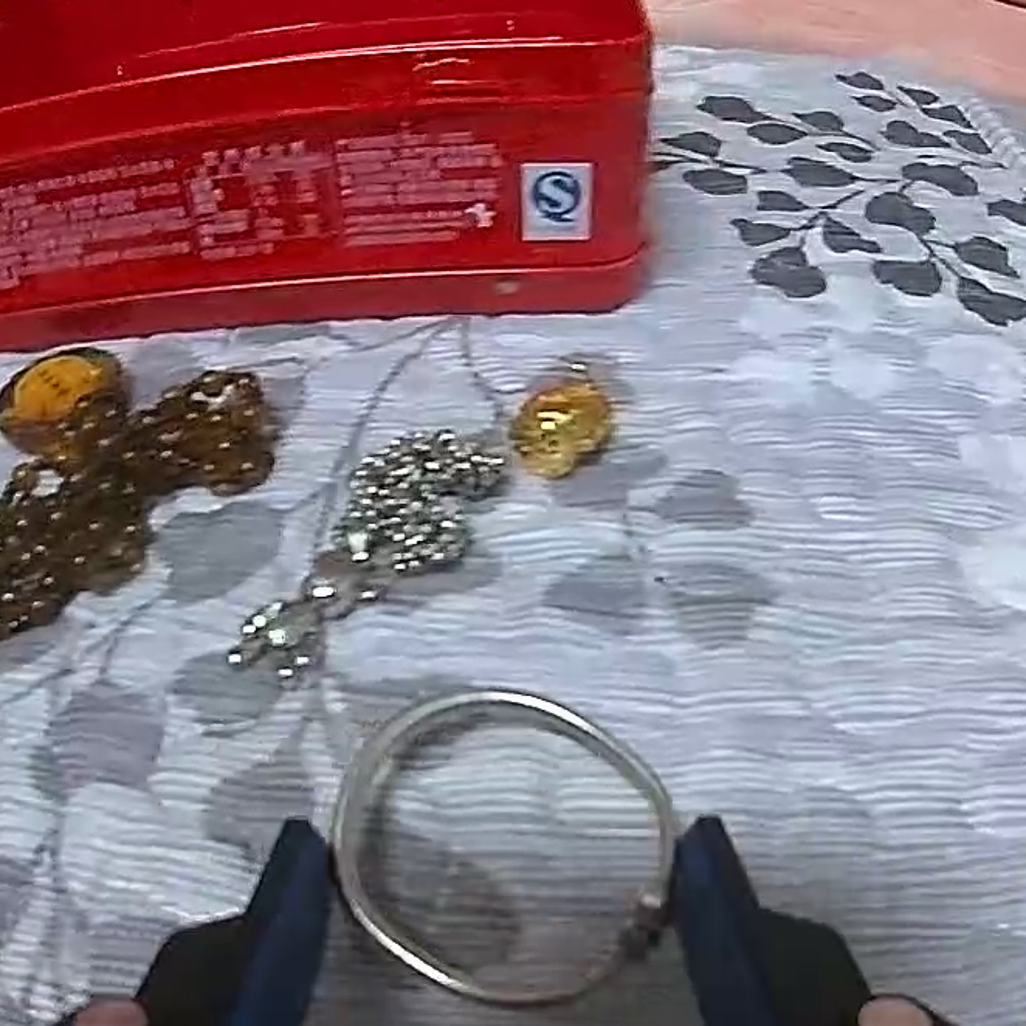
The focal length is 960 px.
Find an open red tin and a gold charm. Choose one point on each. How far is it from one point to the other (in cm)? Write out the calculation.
Open red tin: at (222, 140), depth ≈ 18.3 cm
Gold charm: at (571, 417), depth ≈ 18.8 cm
Offset in the image plane ≈ 9.8 cm
Depth offset = 18.8 - 18.3 = 0.5 cm
Straight-line distance = sqrt(offset in the image plane^2 + depth offset^2) = sqrt(9.8^2 + 0.5^2) = 9.8 cm
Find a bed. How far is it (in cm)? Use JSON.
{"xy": [964, 606], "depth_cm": 16.1}
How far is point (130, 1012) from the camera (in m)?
0.077
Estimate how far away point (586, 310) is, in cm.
22.0
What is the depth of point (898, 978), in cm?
11.9
